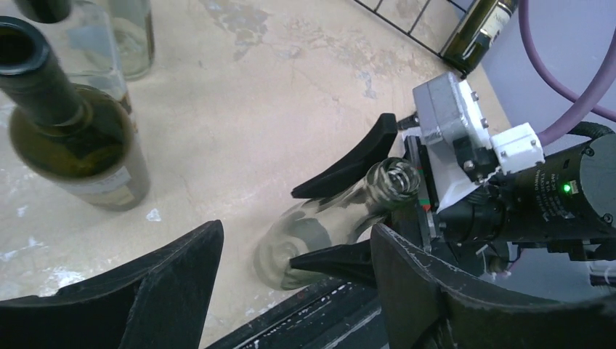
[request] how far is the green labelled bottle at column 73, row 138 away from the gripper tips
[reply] 6.6 in
